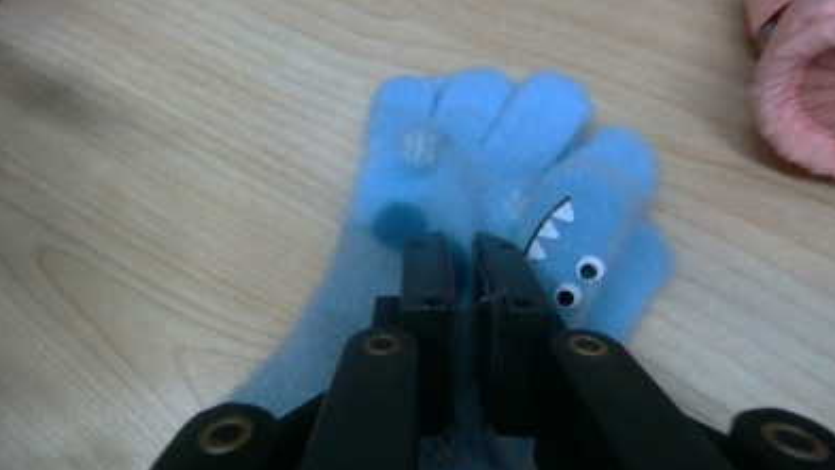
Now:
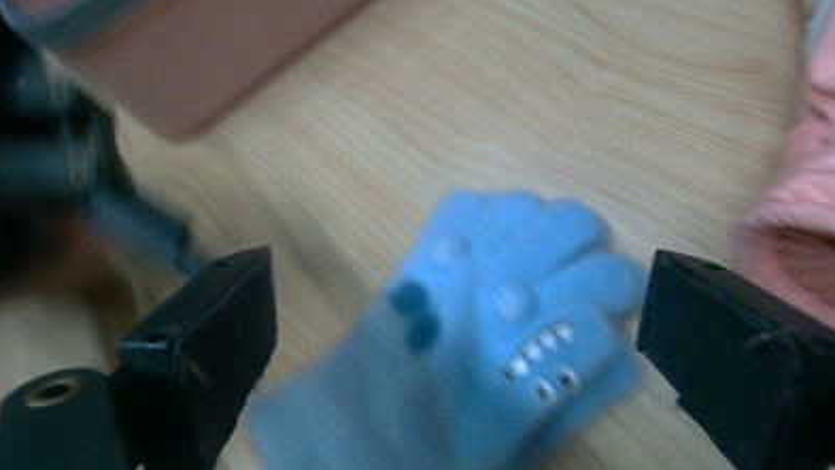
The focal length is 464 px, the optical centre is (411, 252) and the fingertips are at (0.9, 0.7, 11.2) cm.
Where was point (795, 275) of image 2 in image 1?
[818, 112]
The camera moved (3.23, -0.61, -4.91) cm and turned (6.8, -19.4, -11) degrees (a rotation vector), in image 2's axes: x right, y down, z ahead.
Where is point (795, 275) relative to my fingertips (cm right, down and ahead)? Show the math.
In image 1: (818, 112)
Lens distortion: small
Corrected for the turn = (818, 112) rotated by (-6.8, 19.4, 11) degrees = (1245, 252)
Shift in x = 1245 - 795 = 450 px
Pixels from centre = 1245 - 411 = 834 px
Depth = (focal length × move right - pixels from centre × move ahead) / shift = (464 × 3.23 - 834 × (-4.91)) / 450 = (1498.72 - (-4094.94)) / 450 = 5593.66 / 450 = 12.4 cm
Right of the camera = (x - centre x) × depth / focal length = (795 - 411) × 12.4 / 464 = 10.3 cm
Down from the camera = (y - centre y) × depth / focal length = (275 - 252) × 12.4 / 464 = 0.6 cm
From the fingertips = (right, down, depth) - fingertips = (10.3, 0.6, 12.4) - (0.9, 0.7, 11.2) = (9.4, -0.1, 1.2) cm
Between the fingers? no
